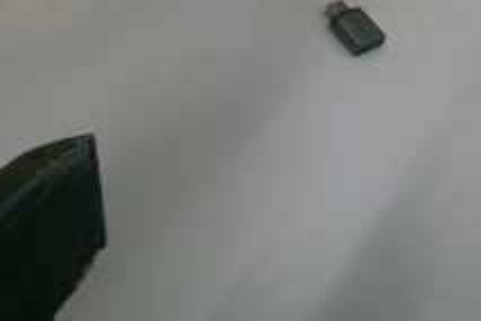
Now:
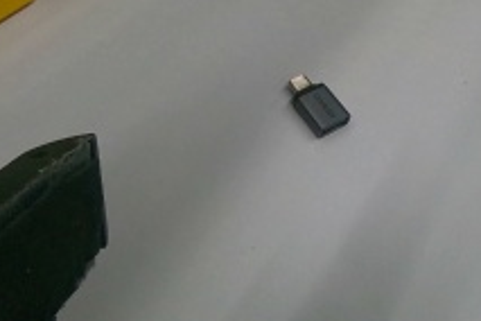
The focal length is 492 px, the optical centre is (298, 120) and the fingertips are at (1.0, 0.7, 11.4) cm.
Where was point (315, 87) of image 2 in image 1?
[352, 10]
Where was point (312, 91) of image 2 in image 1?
[349, 14]
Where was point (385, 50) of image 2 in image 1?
out of view
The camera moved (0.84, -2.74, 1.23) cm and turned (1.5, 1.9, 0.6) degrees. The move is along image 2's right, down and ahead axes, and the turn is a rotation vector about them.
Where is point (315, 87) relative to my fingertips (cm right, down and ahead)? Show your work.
In image 1: (352, 10)
Lens distortion: small
Without the rotation = (352, 10) rotated by (-1.5, -1.9, -0.6) degrees = (334, 23)
Parallax in y = 23 - 87 = -64 px
Pixels from centre = 23 - 120 = -97 px
Depth = (focal length · move down - pixels from centre · move ahead) / parallax = (492 · (-2.74) - (-97) · 1.23) / (-64) = (-1348.08 - (-119.31)) / (-64) = -1228.77 / (-64) = 19.2 cm
Right of the camera = (x - centre x) · depth / focal length = (315 - 298) · 19.2 / 492 = 0.7 cm
Down from the camera = (y - centre y) · depth / focal length = (87 - 120) · 19.2 / 492 = -1.3 cm
From the fingertips = (right, down, depth) - fingertips = (0.7, -1.3, 19.2) - (1.0, 0.7, 11.4) = (-0.3, -2.0, 7.8) cm
Between the fingers? no
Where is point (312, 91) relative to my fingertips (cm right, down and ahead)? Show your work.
In image 1: (349, 14)
Lens distortion: small
Without the rotation = (349, 14) rotated by (-1.5, -1.9, -0.6) degrees = (331, 27)
Parallax in y = 27 - 91 = -64 px
Pixels from centre = 27 - 120 = -93 px
Depth = (focal length · move down - pixels from centre · move ahead) / parallax = (492 · (-2.74) - (-93) · 1.23) / (-64) = (-1348.08 - (-114.39)) / (-64) = -1233.69 / (-64) = 19.3 cm
Right of the camera = (x - centre x) · depth / focal length = (312 - 298) · 19.3 / 492 = 0.5 cm
Down from the camera = (y - centre y) · depth / focal length = (91 - 120) · 19.3 / 492 = -1.1 cm
From the fingertips = (right, down, depth) - fingertips = (0.5, -1.1, 19.3) - (1.0, 0.7, 11.4) = (-0.5, -1.8, 7.9) cm
Between the fingers? no
